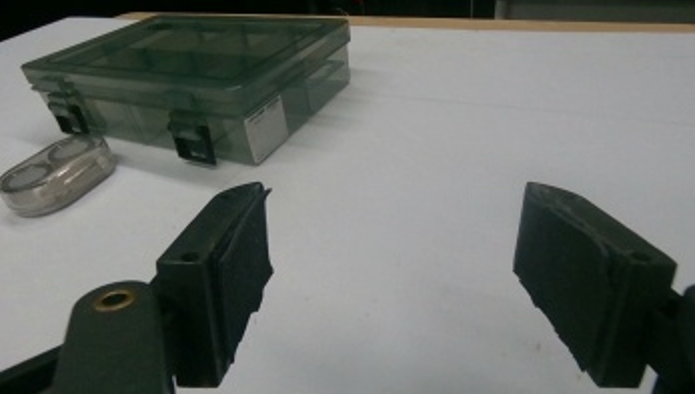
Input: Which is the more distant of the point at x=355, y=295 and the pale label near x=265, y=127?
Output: The pale label near x=265, y=127.
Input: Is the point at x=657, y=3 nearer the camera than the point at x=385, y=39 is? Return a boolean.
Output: False
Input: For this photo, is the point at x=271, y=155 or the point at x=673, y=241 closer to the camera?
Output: The point at x=673, y=241.
